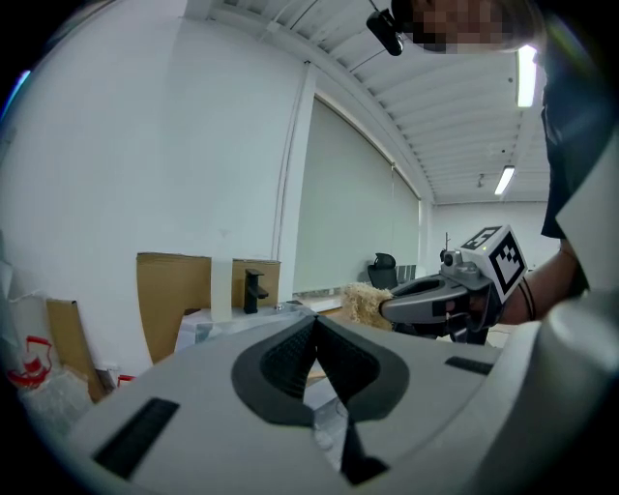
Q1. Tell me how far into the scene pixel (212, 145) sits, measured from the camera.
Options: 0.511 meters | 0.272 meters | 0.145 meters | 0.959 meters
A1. 0.511 meters

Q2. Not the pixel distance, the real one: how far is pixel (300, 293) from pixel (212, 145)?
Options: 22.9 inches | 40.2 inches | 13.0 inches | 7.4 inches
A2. 40.2 inches

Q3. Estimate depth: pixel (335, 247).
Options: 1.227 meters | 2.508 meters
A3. 1.227 meters

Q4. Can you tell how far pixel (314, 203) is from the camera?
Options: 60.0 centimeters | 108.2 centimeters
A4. 108.2 centimeters

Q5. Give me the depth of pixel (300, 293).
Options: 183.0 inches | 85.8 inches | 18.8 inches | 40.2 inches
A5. 40.2 inches

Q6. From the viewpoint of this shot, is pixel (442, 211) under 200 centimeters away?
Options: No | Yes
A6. No

